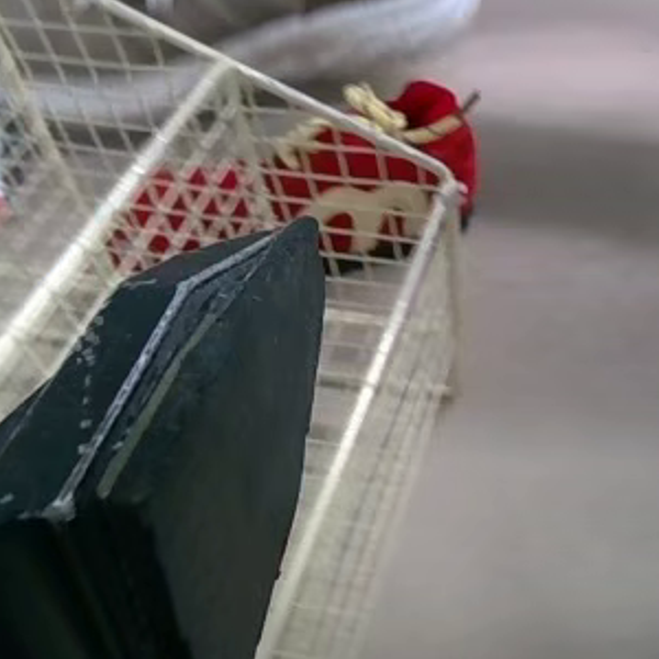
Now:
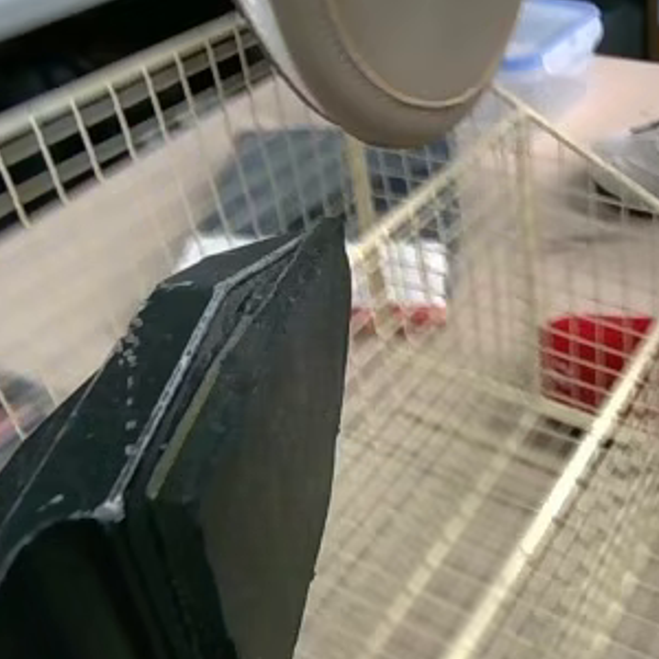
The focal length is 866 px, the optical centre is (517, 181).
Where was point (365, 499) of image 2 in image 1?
out of view
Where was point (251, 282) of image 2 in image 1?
on the gripper
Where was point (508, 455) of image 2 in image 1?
hidden
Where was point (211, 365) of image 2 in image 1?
on the gripper
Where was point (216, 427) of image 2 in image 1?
on the gripper
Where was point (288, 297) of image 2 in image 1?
on the gripper
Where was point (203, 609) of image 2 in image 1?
on the gripper
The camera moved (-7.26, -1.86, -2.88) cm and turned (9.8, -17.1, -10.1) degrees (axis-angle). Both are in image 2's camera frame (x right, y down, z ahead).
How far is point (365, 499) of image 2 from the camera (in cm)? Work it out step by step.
Match in image 1: out of view, so can't triangulate
Depth by eye ≈ 37.5 cm
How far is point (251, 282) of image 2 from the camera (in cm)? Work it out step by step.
Match in image 1: it moves with the camera, so can't triangulate
Depth by eye ≈ 7.5 cm
